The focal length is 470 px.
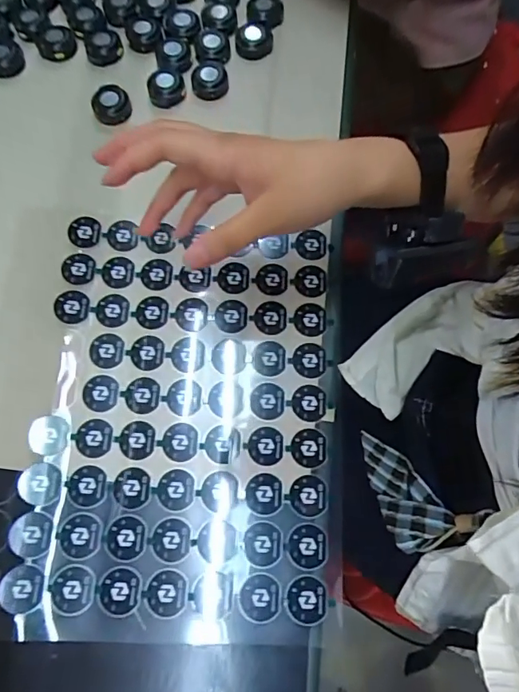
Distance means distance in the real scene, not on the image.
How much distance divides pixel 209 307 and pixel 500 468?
0.787 ft

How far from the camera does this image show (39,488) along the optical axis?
0.288 meters

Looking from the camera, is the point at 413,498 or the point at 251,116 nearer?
the point at 413,498

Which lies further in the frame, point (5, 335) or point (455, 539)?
point (455, 539)

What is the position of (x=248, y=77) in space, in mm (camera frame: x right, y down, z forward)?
(-9, -234, 413)

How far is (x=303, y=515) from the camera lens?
29.1 centimetres

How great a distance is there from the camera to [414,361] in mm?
422

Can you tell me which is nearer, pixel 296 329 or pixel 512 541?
pixel 512 541

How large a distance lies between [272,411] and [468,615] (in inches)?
9.99

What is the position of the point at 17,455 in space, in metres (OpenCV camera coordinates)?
(-0.153, 0.069, 0.299)

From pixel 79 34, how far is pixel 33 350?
0.279 meters

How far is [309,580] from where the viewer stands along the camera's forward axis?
0.281 m

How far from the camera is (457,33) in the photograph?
1.801 ft

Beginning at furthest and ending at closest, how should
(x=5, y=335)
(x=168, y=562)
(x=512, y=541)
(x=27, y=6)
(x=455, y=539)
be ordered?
(x=27, y=6), (x=455, y=539), (x=5, y=335), (x=168, y=562), (x=512, y=541)

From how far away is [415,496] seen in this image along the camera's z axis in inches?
15.41

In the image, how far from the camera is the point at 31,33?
1.286 feet

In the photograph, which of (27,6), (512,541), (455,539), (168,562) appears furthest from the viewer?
(27,6)

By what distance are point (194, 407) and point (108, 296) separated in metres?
0.100

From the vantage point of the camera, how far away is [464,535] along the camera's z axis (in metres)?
0.357

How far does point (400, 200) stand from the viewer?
0.916 ft

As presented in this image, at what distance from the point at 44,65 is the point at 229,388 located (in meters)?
0.313

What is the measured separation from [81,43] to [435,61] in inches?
15.86

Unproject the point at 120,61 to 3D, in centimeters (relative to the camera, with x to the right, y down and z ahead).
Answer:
(-11.5, -23.6, 39.2)
